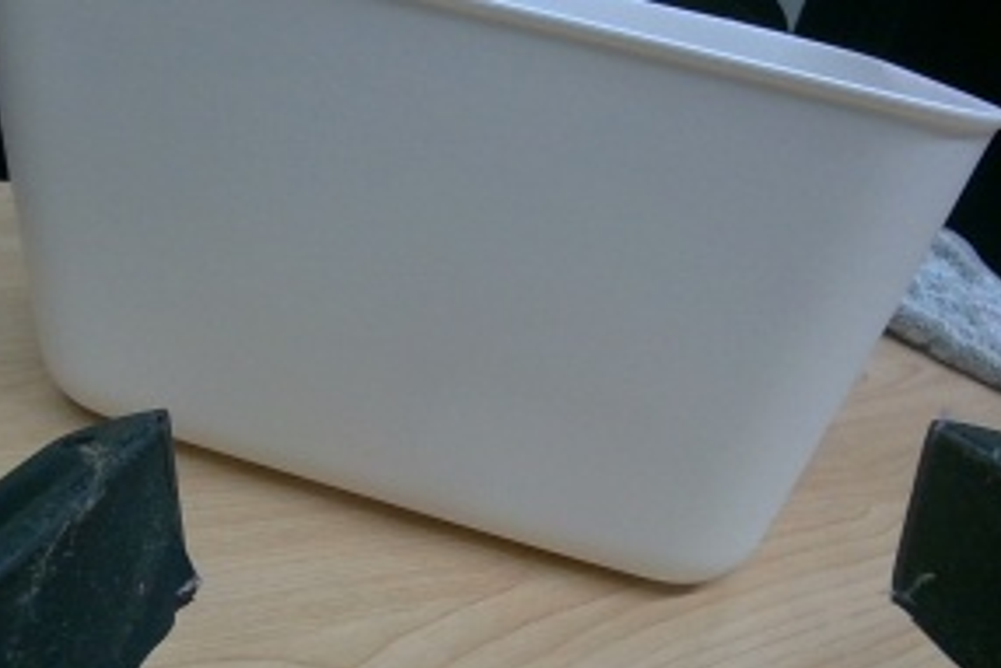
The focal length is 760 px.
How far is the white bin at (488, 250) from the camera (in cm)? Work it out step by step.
Actual size ≈ 23.3 cm
Opposite edges: (1, 108), (868, 348)
Size in the image = √((868 - 1)² + (348 - 108)²) = 900 px
Depth = focal length · actual size / size in the image = 760 · 23.3 / 900 = 19.7 cm
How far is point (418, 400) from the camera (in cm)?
21.5
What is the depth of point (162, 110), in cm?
18.7
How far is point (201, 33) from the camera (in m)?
0.176
